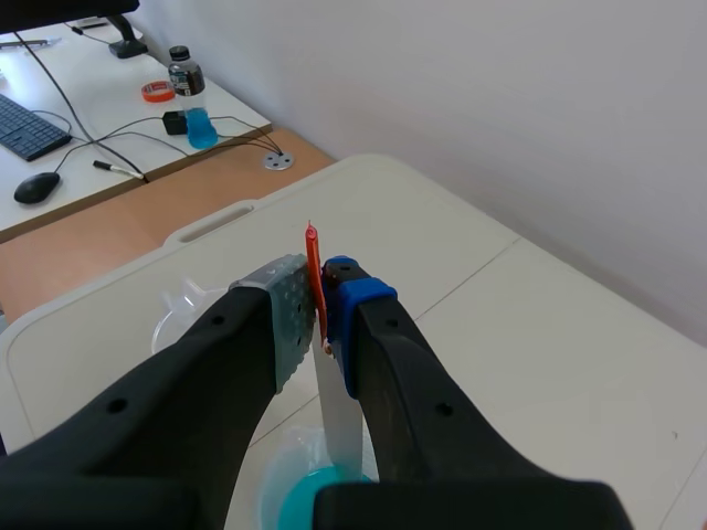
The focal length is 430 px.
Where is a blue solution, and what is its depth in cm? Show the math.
Location: (202, 135)
Opposite edges: (191, 108), (206, 147)
Apparent size = sqrt((206 - 191)^2 + (147 - 108)^2) = 42 px
Actual size: about 9.3 cm
Depth = focal length * actual size / apparent size = 430 * 9.3 / 42 = 95.2 cm
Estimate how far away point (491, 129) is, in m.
0.661
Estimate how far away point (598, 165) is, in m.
0.566
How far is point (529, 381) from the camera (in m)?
0.407
